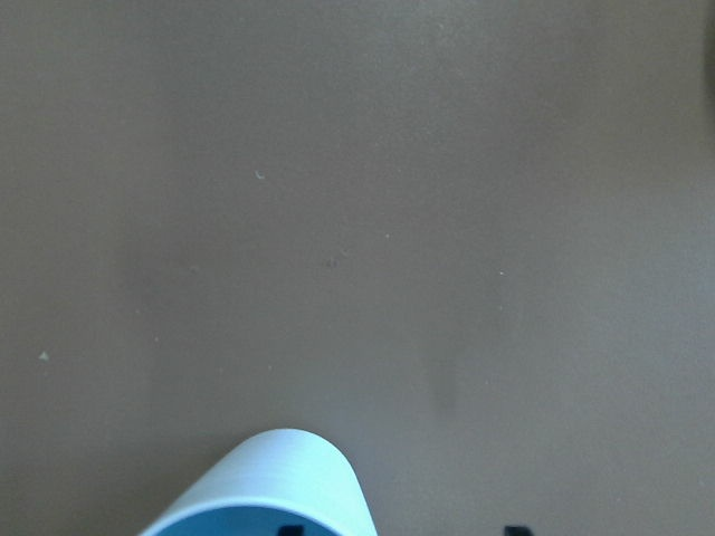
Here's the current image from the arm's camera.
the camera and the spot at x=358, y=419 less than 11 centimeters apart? no
